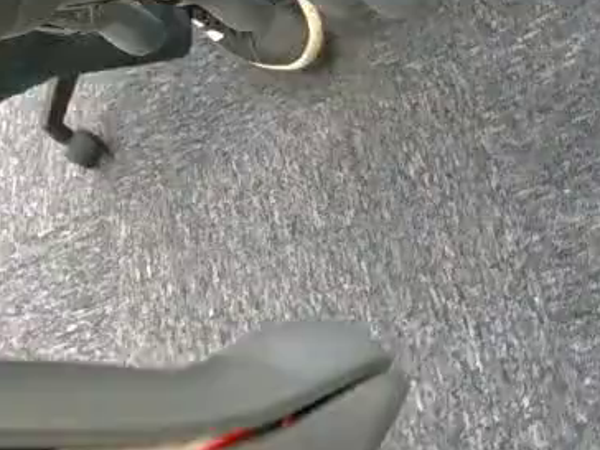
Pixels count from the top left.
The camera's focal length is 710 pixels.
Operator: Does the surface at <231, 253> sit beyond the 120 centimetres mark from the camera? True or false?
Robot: false
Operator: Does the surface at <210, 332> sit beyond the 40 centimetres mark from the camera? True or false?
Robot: true
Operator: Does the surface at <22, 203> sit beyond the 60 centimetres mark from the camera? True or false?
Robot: true
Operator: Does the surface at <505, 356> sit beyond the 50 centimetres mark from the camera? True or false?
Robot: true
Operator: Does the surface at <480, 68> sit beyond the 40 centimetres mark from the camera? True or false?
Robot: true
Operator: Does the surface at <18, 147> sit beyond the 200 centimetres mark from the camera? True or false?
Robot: false
